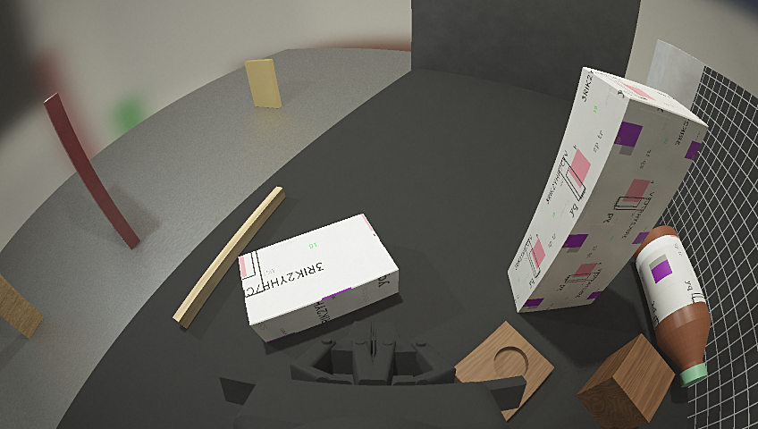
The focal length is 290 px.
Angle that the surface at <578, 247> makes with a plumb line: 0 degrees
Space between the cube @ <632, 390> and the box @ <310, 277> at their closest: 19.4 cm
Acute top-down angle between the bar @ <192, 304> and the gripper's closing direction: 71 degrees
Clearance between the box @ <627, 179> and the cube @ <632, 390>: 6.1 cm
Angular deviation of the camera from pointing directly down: 46 degrees
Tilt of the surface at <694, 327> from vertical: 48 degrees
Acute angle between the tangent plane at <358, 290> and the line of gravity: 1 degree
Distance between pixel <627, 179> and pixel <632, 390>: 15.1 cm
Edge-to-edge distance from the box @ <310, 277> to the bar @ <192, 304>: 3.6 cm
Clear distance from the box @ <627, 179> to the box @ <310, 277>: 11.3 cm
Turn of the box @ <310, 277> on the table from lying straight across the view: 25 degrees
